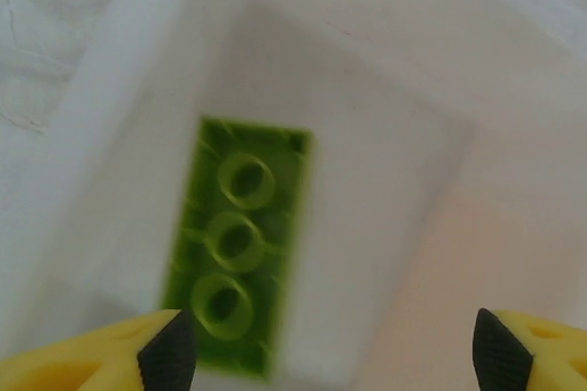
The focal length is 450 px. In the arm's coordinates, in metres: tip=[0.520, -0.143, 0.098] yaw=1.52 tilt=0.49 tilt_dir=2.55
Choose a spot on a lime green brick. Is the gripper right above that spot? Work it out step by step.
Lime green brick: at (237, 244)
Spot straight below the gripper: (293, 273)
Offset right in the picture: about -0.017 m
Offset up in the picture: about 0.010 m
Picture right, in the arm's axes = (cos(yaw), sin(yaw)) = (cos(1.52), sin(1.52)) = (0.051, 0.999)
Picture up, in the arm's axes = (-sin(yaw), cos(yaw)) = (-0.999, 0.051)
Move = offset right * picture right + offset up * picture up = -0.017 * (0.051, 0.999) + 0.010 * (-0.999, 0.051) = (-0.011, -0.016) m
Goal = tip + move = (0.520, -0.143) + (-0.011, -0.016) = (0.509, -0.159) m
Length of the move = sqrt((-0.011)^2 + (-0.016)^2) = 0.019 m
Lined up (within 0.02 m)? 0.019 < 0.02, so yes
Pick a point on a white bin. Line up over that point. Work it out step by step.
White bin: at (563, 109)
Spot straight below the gripper: (293, 273)
Offset right in the picture: about 0.073 m
Offset up in the picture: about 0.049 m
Picture right, in the arm's axes = (cos(yaw), sin(yaw)) = (cos(1.52), sin(1.52)) = (0.051, 0.999)
Picture up, in the arm's axes = (-sin(yaw), cos(yaw)) = (-0.999, 0.051)
Move = offset right * picture right + offset up * picture up = 0.073 * (0.051, 0.999) + 0.049 * (-0.999, 0.051) = (-0.045, 0.075) m
Goal = tip + move = (0.520, -0.143) + (-0.045, 0.075) = (0.475, -0.068) m
Length of the move = sqrt((-0.045)^2 + 0.075^2) = 0.087 m
Lined up before moving (within 0.02 m)? 0.087 >= 0.02, so no
